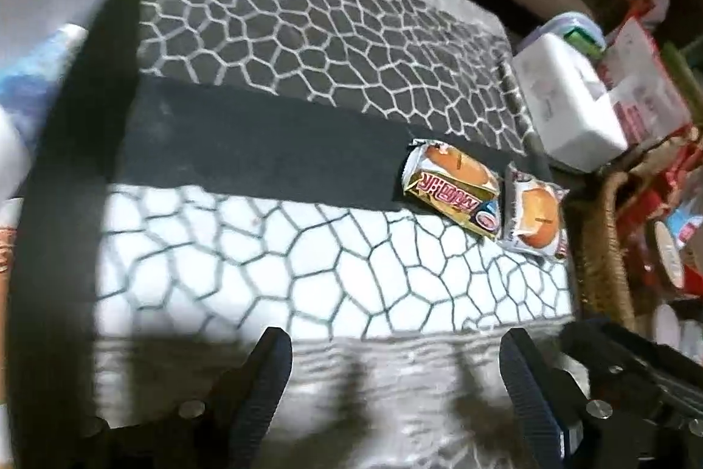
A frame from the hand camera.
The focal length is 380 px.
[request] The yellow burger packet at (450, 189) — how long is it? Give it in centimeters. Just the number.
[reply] 8.9
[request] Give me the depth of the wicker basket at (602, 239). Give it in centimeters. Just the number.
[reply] 34.7
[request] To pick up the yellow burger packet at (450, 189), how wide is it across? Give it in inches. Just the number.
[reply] 2.1
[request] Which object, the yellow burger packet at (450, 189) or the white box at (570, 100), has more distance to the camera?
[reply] white box
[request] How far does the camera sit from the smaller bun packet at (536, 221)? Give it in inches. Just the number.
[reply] 13.3
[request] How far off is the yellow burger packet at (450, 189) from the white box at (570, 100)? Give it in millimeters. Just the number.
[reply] 227
